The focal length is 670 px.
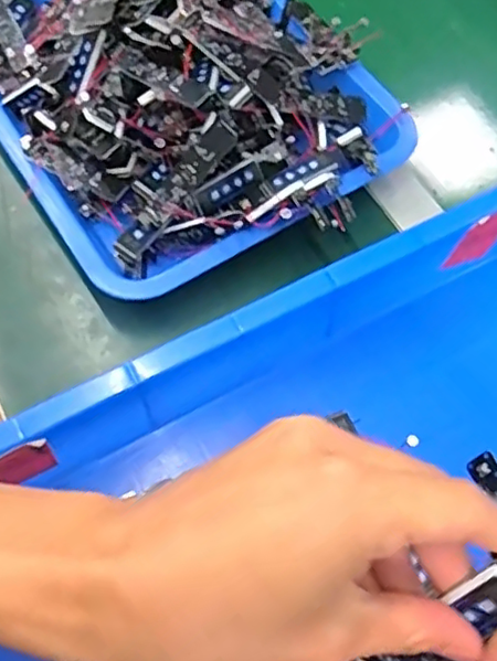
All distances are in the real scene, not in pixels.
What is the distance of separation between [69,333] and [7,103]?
194 millimetres

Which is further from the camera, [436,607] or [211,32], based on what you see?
[211,32]

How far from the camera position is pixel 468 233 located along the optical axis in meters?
0.408

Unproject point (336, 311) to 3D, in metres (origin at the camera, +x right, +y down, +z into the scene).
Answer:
(0.053, -0.011, 0.401)

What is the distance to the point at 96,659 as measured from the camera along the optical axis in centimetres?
18.9

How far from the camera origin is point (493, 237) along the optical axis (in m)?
0.433

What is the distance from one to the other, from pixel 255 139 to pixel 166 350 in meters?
0.180

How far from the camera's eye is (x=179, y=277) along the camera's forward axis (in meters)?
0.431

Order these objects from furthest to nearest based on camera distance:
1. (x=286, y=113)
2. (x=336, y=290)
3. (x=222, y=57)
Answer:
1. (x=286, y=113)
2. (x=222, y=57)
3. (x=336, y=290)

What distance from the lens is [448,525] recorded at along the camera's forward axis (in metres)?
0.183

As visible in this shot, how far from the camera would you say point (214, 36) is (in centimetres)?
42.7

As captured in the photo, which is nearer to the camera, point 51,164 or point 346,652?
point 346,652

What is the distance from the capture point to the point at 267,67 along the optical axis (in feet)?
1.535

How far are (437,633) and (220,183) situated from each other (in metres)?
0.315

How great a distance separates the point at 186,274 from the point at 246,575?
0.910ft

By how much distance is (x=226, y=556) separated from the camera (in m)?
0.179

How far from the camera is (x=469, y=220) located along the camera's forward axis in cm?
39.8

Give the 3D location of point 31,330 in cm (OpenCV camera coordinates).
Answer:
(-14.3, 0.0, 44.5)

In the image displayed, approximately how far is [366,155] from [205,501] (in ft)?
1.084

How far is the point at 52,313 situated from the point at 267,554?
314 millimetres

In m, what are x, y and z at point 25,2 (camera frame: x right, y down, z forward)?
(-0.180, -0.266, 0.544)

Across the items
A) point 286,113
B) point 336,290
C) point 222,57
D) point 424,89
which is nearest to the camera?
point 336,290

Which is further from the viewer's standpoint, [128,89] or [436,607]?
[128,89]
